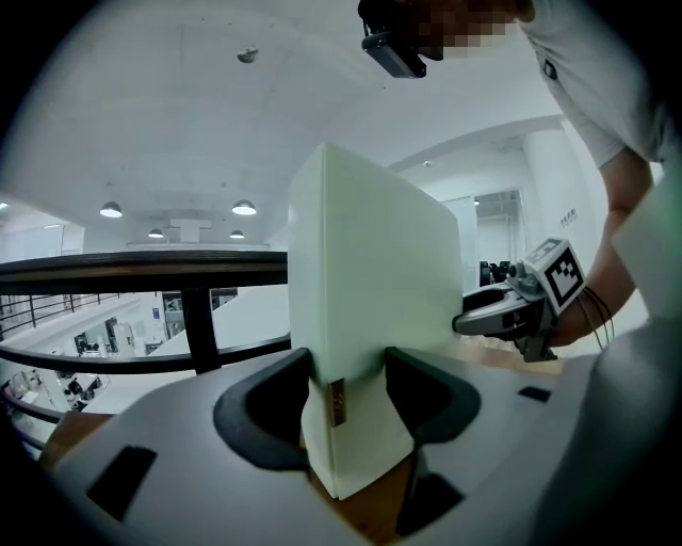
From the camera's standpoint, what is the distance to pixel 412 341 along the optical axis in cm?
11.3

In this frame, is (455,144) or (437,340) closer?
(437,340)

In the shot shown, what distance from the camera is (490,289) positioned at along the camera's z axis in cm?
20.2

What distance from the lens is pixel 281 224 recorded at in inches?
186.62

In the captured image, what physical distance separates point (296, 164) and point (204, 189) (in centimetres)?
285.8

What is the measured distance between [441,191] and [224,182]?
532.8 cm

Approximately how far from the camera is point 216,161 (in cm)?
266.1

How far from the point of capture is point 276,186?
4.030 m

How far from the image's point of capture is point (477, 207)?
398.6 centimetres

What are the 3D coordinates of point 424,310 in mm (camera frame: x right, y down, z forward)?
(68, 32, 120)

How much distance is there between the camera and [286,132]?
2377mm

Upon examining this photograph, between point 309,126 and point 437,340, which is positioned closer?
point 437,340

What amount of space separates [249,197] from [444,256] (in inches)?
221.94

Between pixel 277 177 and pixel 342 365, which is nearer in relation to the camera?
pixel 342 365

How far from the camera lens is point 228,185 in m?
3.578

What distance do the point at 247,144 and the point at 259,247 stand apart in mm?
4689

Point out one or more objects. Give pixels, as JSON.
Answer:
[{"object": "railing", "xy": [144, 266]}]

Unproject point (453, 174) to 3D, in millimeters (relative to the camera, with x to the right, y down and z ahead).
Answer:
(2289, -1993, 2597)
